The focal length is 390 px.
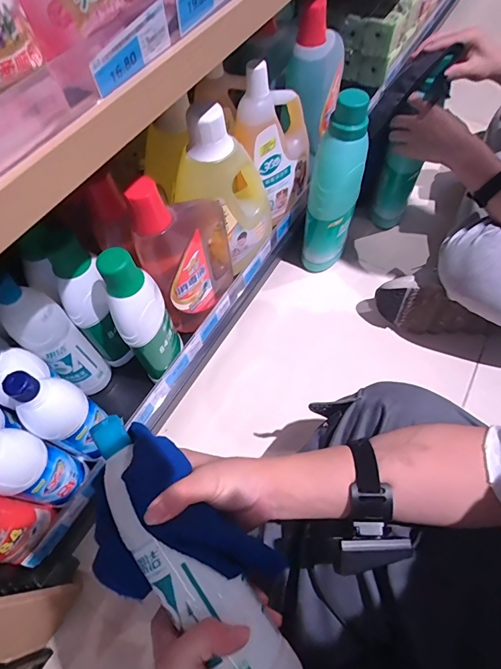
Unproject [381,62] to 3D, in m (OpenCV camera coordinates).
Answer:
(0.331, -0.689, 0.980)

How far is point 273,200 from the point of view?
2.368 ft

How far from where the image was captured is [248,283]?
0.699 metres

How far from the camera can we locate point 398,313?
70.7 cm

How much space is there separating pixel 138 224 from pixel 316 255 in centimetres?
42.2

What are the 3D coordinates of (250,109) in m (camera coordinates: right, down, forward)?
(-0.001, -0.342, 0.590)

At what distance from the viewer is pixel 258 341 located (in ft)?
2.597

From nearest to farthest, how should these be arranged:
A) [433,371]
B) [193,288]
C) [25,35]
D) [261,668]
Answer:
[25,35]
[261,668]
[193,288]
[433,371]

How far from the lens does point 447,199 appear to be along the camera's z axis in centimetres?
94.7

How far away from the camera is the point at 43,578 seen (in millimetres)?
501

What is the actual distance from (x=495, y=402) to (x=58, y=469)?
0.744 metres

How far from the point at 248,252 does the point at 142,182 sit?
0.931 feet

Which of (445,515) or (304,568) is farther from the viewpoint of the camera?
(304,568)

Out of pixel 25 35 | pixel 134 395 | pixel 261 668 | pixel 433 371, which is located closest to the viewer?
pixel 25 35

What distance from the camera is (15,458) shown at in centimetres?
40.4

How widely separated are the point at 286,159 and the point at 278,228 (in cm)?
12.3

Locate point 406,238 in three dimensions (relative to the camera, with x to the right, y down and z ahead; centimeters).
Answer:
(34.9, -21.4, 86.4)

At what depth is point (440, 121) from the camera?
0.623 metres

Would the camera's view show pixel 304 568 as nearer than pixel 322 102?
Yes

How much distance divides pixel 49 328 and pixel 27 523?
23.3cm

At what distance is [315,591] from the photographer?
1.395 feet

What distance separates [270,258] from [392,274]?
272 millimetres

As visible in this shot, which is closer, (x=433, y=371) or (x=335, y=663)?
(x=335, y=663)
